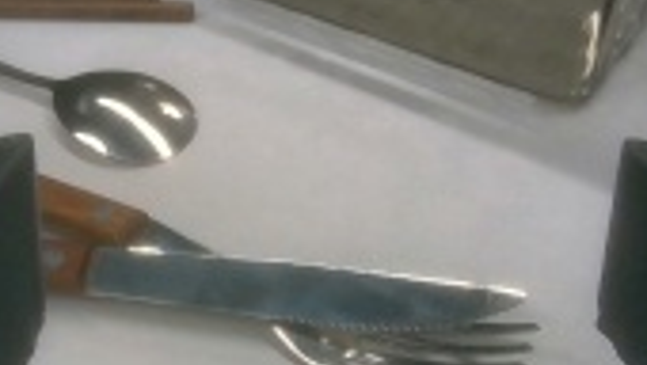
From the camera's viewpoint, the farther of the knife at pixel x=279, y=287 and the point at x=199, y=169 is the point at x=199, y=169.
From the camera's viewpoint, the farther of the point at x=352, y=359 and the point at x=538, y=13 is the point at x=538, y=13.
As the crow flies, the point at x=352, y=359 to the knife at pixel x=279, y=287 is 24 mm.
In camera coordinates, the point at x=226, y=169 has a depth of 252 mm.
